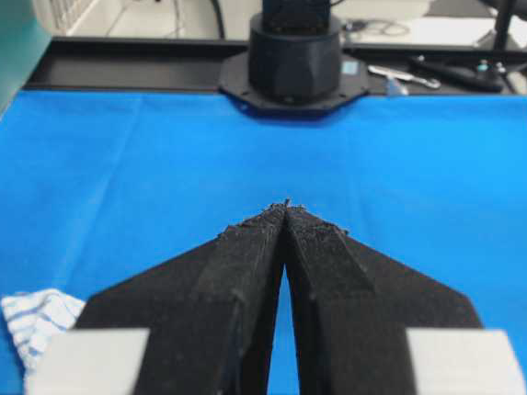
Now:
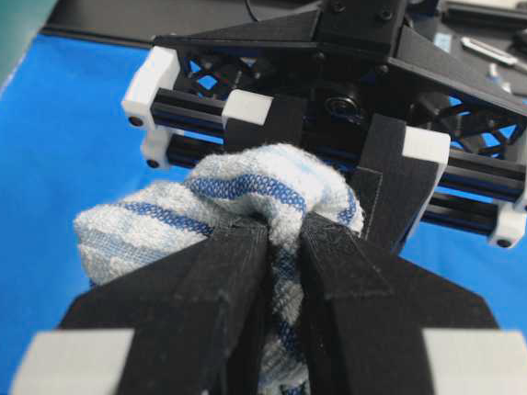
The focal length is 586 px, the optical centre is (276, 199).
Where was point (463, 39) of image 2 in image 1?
[368, 67]
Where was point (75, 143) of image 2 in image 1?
[59, 155]
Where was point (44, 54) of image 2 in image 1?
[27, 104]
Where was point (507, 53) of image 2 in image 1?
[404, 73]
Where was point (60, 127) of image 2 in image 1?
[45, 146]
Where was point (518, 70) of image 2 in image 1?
[415, 83]
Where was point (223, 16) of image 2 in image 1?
[172, 69]
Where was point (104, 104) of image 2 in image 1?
[80, 129]
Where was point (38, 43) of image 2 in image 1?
[20, 96]
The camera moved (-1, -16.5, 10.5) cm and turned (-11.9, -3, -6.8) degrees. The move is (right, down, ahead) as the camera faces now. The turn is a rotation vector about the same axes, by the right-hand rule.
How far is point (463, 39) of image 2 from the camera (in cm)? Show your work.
Same point in image 1: (368, 67)
Lens distortion: small
Corrected for the turn = (368, 67) rotated by (11.9, 3, 6.8) degrees = (431, -56)
Parallax in y = -56 - 39 = -95 px
Pixels from centre = -56 - 199 = -255 px
Depth = (focal length · move down - pixels from centre · move ahead) / parallax = (586 · (-16.5) - (-255) · 10.5) / (-95) = (-9669 - (-2677.5)) / (-95) = -6991.5 / (-95) = 73.6 cm
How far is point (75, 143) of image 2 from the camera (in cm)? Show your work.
Same point in image 1: (59, 155)
Lens distortion: small
Corrected for the turn = (59, 155) rotated by (11.9, 3, 6.8) degrees = (99, 6)
Parallax in y = 6 - 143 = -137 px
Pixels from centre = 6 - 199 = -193 px
Depth = (focal length · move down - pixels from centre · move ahead) / parallax = (586 · (-16.5) - (-193) · 10.5) / (-137) = (-9669 - (-2026.5)) / (-137) = -7642.5 / (-137) = 55.8 cm
